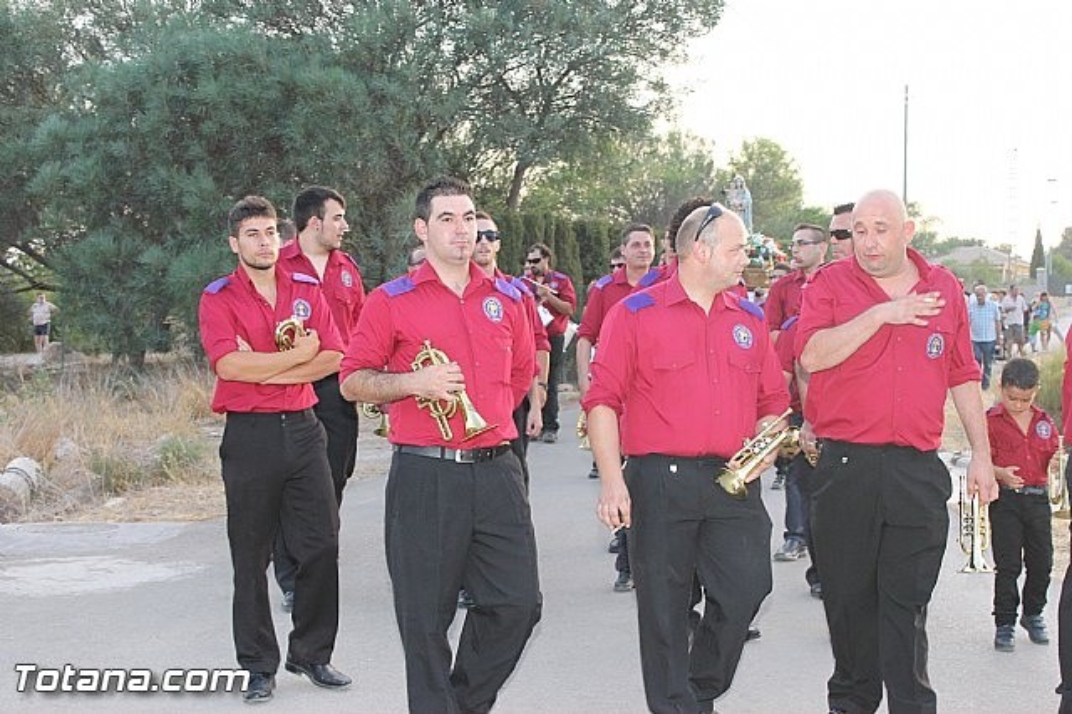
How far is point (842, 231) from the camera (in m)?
7.414
